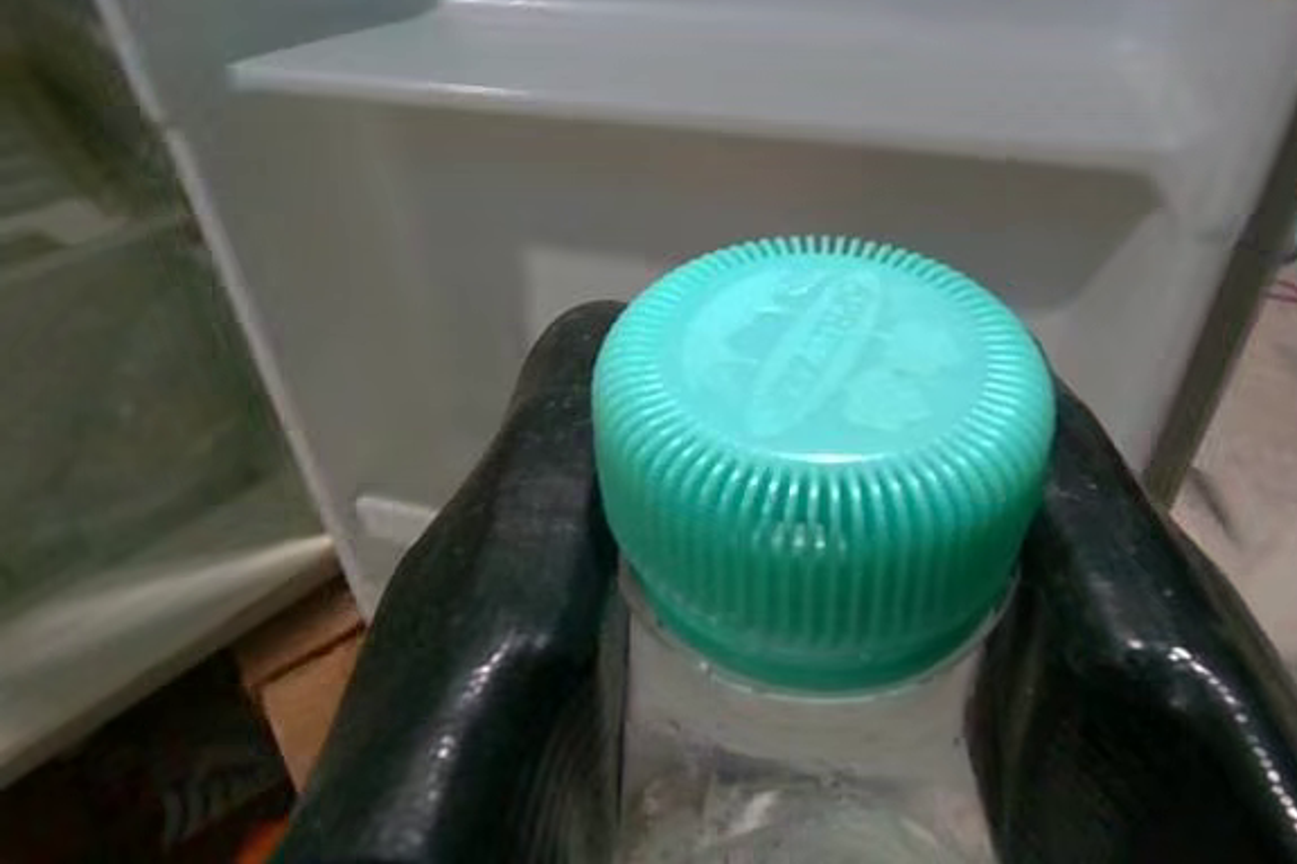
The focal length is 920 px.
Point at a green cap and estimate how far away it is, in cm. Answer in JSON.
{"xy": [824, 411], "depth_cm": 6.1}
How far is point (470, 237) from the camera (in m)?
0.420
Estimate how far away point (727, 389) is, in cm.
6.3
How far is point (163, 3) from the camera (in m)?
0.295
